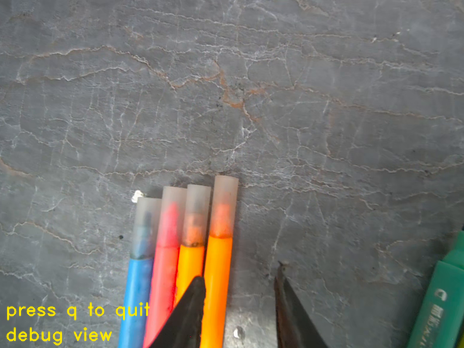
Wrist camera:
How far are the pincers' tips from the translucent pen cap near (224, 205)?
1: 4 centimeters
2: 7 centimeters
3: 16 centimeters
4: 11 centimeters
1

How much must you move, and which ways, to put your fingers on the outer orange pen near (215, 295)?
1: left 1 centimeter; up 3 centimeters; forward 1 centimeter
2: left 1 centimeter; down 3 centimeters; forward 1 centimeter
2

